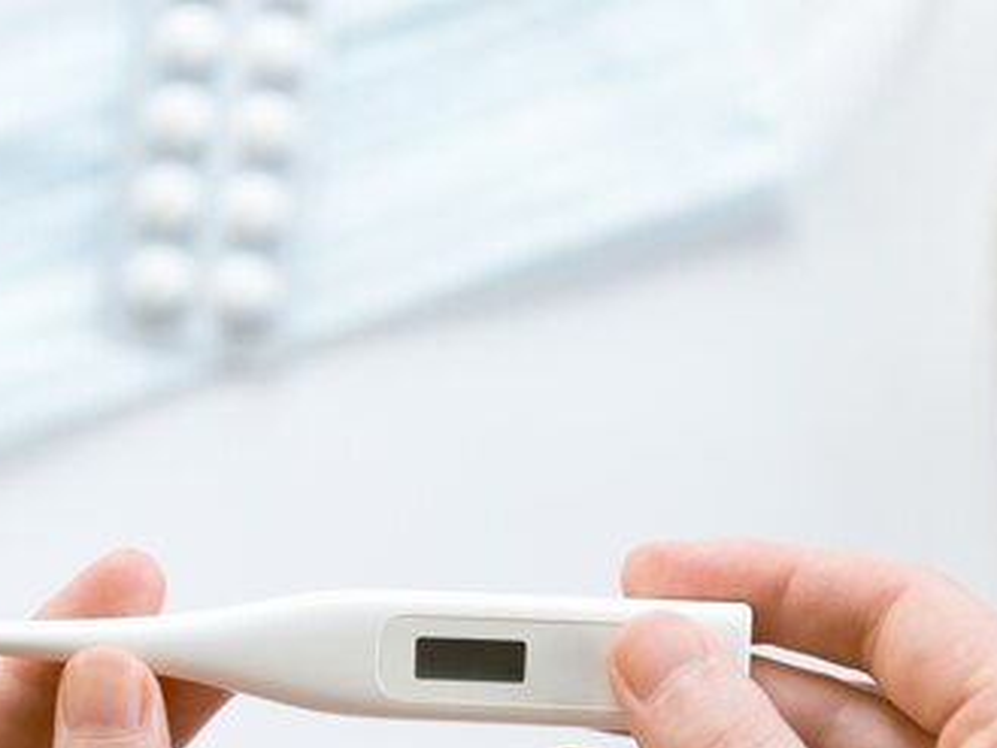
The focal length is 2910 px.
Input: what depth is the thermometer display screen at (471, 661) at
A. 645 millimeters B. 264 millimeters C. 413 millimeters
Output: C. 413 millimeters
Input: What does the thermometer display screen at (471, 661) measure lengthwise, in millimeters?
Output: 16 millimeters.
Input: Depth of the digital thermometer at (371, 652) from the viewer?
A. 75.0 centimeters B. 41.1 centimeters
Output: B. 41.1 centimeters
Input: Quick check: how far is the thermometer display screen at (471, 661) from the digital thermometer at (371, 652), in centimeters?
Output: 1.4 centimeters.
